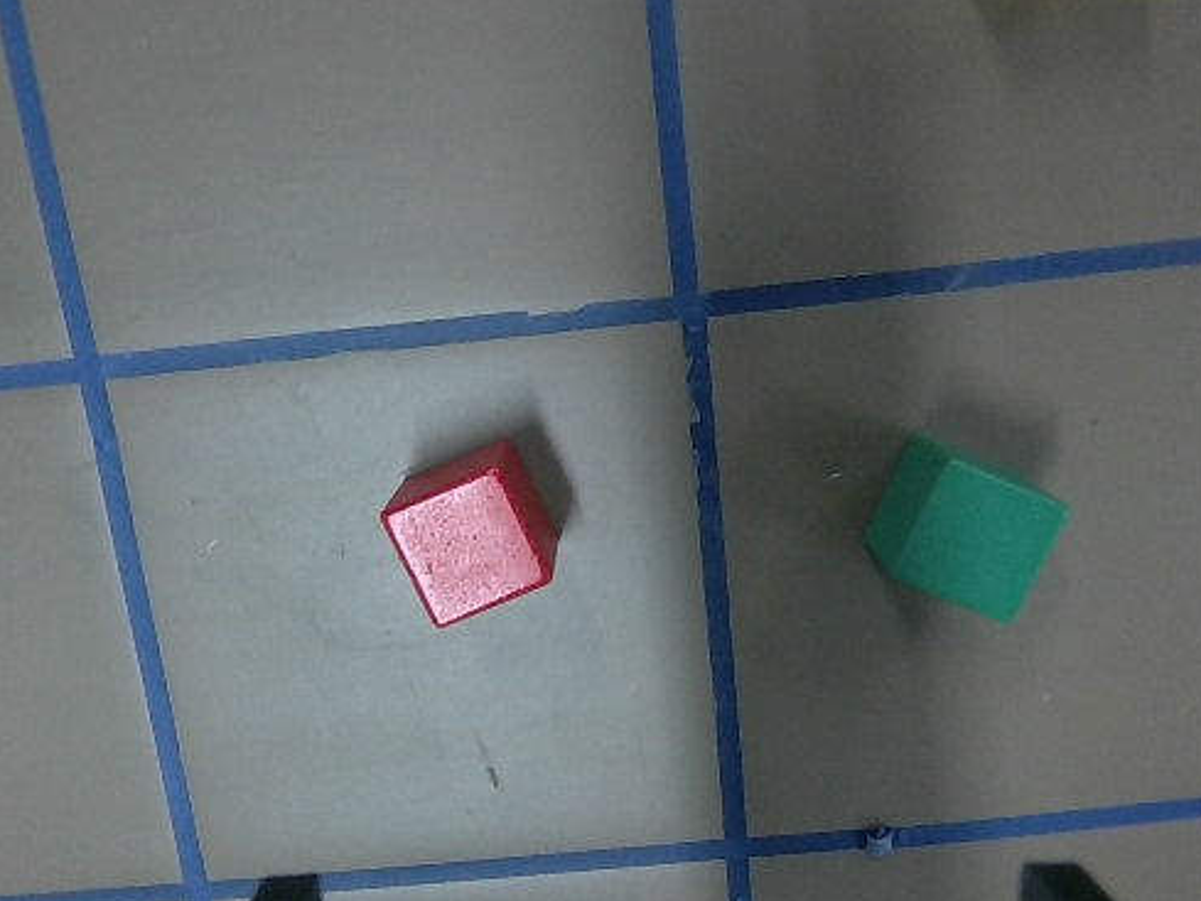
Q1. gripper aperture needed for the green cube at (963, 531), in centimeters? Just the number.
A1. 6.3

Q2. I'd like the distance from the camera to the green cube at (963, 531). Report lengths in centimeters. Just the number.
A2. 41.9

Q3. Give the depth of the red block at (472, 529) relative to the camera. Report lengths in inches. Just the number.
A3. 16.4

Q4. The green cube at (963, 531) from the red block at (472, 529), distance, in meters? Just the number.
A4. 0.181

